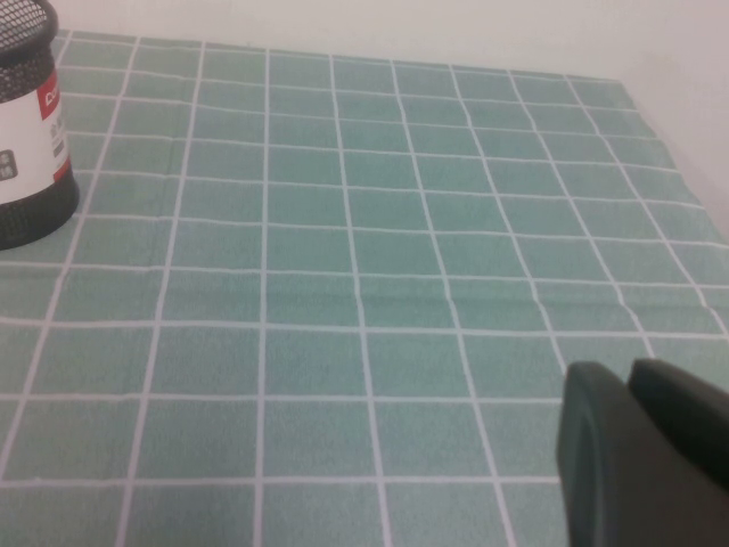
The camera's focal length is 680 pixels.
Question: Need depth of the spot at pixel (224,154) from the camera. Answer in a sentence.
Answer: The spot at pixel (224,154) lies at roughly 50.0 cm from the camera.

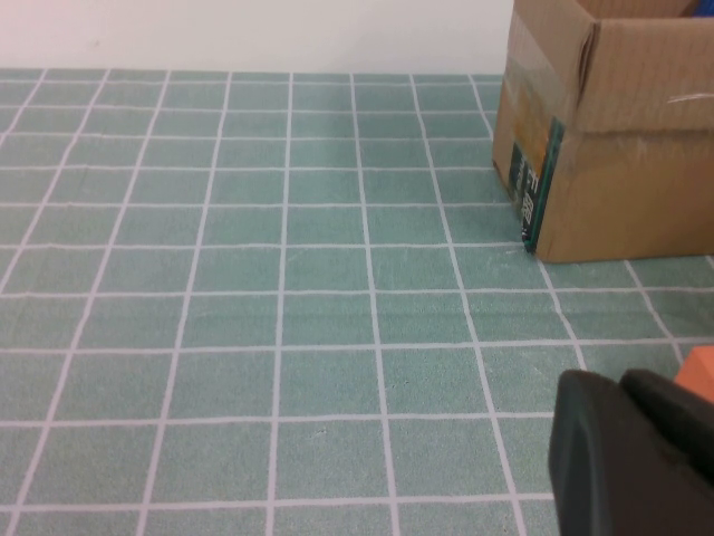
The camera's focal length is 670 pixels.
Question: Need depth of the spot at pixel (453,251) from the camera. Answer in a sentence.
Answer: The spot at pixel (453,251) lies at roughly 39.1 cm from the camera.

